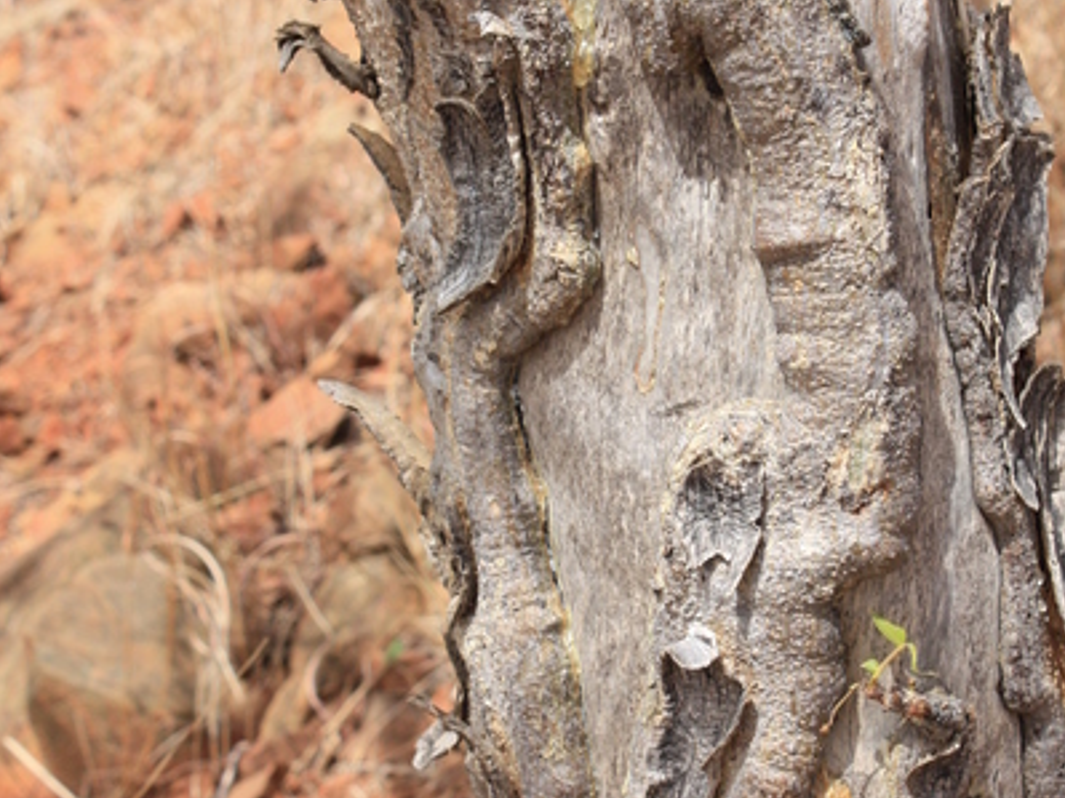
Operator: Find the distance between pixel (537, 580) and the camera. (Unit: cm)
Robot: 114.7
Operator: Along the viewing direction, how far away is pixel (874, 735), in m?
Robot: 1.111
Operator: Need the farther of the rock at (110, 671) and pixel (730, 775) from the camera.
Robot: rock at (110, 671)
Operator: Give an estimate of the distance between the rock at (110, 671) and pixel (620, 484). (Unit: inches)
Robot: 30.7
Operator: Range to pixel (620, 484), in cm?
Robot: 111.8
